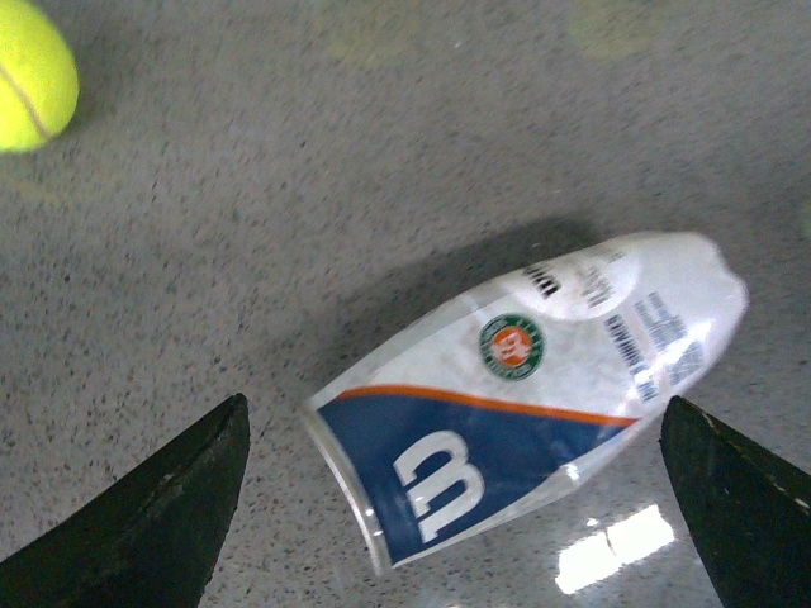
Check the distance from my fingertips to the tennis ball near <38, 66>. I need it in mm. Return JSON.
Answer: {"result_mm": 225}
